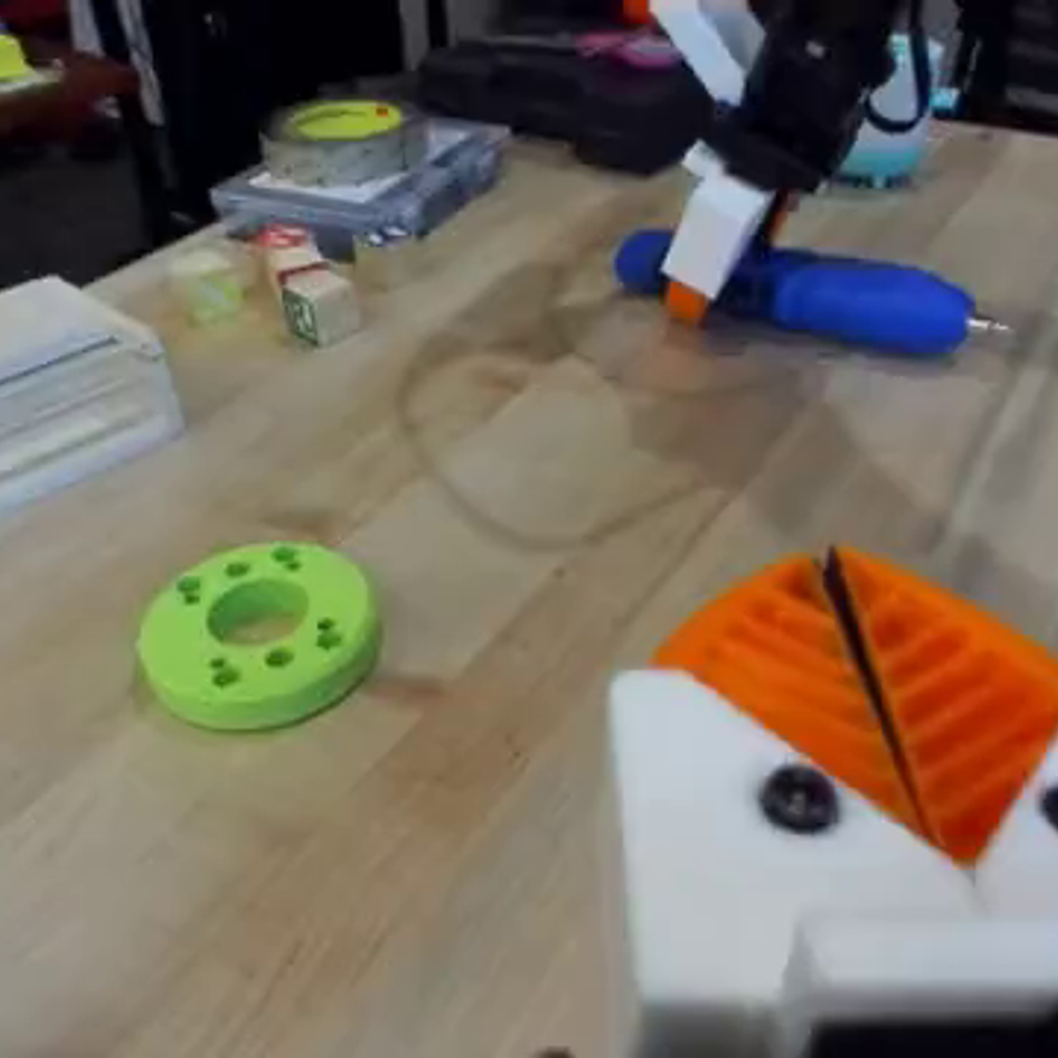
the green disc depth from viewpoint	41.9 cm
the green disc width, estimated	8.8 cm
farther from camera (the screwdriver vs the tape roll at (336, 142))	The tape roll
